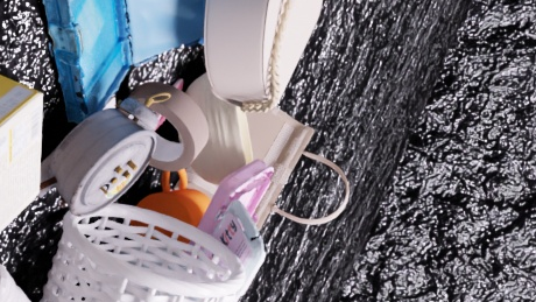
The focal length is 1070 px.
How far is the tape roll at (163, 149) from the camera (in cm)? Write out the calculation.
Opposite edges: (153, 82), (181, 169)
Actual span across the view ≈ 9.4 cm
Span in the image = √((181 − 153)² + (169 − 82)²) = 91 px
Distance = focal length × actual span ÷ span in the image = 1070 × 9.4 ÷ 91 = 110.5 cm
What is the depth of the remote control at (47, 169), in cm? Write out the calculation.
Opposite edges: (115, 97), (38, 194)
Actual span across the view ≈ 11.9 cm
Span in the image = √((115 − 38)² + (194 − 97)²) = 124 px
Distance = focal length × actual span ÷ span in the image = 1070 × 11.9 ÷ 124 = 102.7 cm
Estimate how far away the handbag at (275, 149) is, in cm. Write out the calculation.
Opposite edges: (191, 173), (350, 198)
Actual span across the view ≈ 20.8 cm
Span in the image = √((350 − 191)² + (198 − 173)²) = 161 px
Distance = focal length × actual span ÷ span in the image = 1070 × 20.8 ÷ 161 = 138.2 cm
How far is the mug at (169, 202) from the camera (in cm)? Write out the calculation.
Opposite edges: (139, 201), (200, 222)
Actual span across the view ≈ 7.8 cm
Span in the image = √((200 − 139)² + (222 − 201)²) = 65 px
Distance = focal length × actual span ÷ span in the image = 1070 × 7.8 ÷ 65 = 128.4 cm
